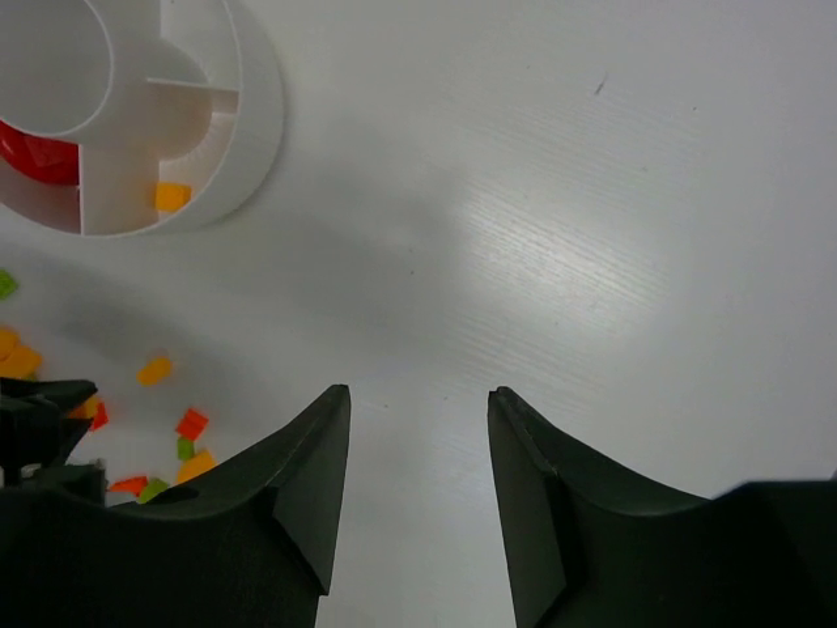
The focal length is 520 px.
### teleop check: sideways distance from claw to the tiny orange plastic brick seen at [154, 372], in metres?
Probably 0.184 m left.

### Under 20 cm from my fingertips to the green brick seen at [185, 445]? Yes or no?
no

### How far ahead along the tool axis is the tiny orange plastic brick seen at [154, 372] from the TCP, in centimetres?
12.4 cm or so.

